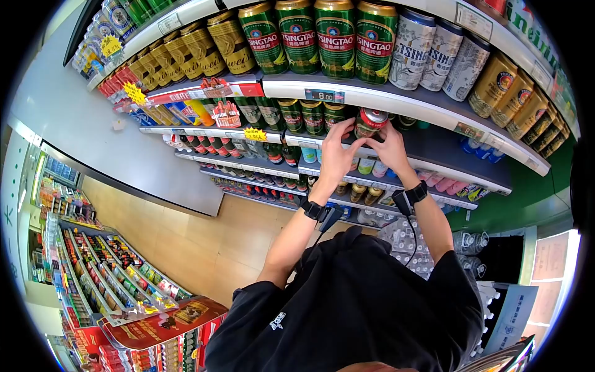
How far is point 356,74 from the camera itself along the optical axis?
0.31 metres

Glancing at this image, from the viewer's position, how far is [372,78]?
298 mm

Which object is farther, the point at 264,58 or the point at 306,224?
the point at 306,224

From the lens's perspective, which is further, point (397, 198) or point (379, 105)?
point (397, 198)

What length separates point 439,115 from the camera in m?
0.27

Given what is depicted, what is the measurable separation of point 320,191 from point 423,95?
0.31 meters

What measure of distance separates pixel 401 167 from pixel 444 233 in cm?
20.0

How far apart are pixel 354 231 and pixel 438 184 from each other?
1.397ft

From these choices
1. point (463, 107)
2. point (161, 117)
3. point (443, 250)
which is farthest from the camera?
point (161, 117)

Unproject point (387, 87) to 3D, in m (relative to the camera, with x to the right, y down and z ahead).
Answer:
(0.177, -0.184, 0.297)

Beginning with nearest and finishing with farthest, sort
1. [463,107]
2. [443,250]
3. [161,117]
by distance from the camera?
1. [463,107]
2. [443,250]
3. [161,117]

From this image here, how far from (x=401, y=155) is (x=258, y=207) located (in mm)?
1523

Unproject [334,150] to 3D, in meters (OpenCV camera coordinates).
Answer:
(0.085, -0.075, 0.398)

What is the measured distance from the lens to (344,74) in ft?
1.01

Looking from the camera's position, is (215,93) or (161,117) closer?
(215,93)

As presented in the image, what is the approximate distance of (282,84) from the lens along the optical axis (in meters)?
0.35

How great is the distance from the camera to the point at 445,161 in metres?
0.44

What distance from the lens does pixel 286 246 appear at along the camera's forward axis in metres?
0.41

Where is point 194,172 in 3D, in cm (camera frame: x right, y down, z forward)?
(-80.5, -10.5, 141.0)

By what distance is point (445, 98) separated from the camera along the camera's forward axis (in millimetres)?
280

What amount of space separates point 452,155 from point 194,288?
2287 millimetres

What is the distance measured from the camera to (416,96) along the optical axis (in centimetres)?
29.0

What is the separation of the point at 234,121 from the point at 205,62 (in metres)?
0.17
